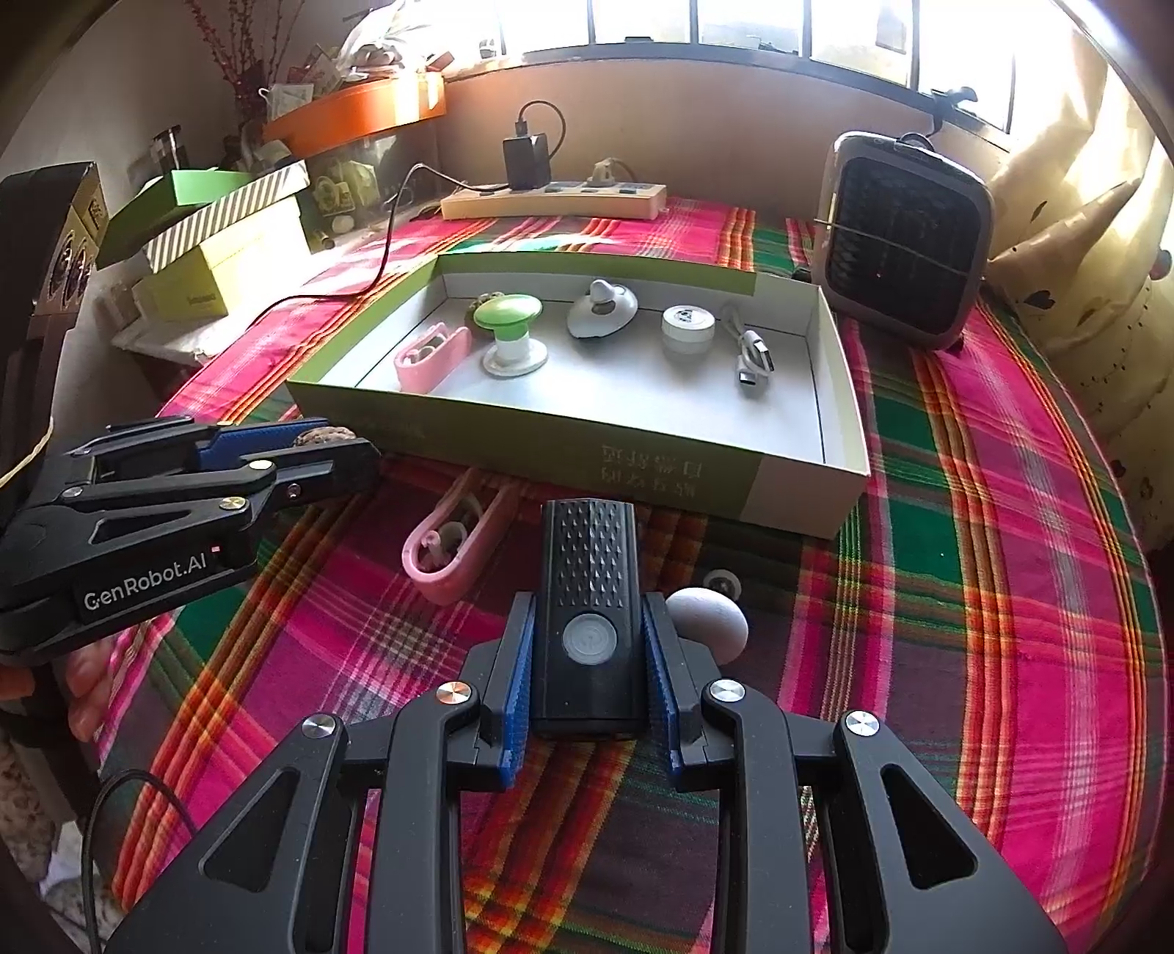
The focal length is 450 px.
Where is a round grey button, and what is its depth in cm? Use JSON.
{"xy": [588, 637], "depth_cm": 10.3}
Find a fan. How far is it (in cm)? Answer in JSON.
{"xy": [902, 246], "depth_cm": 19.0}
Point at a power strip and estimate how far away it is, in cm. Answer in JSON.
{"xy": [625, 200], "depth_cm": 37.9}
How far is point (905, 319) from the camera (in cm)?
21.9
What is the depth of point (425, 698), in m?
0.075
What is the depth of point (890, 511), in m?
0.154
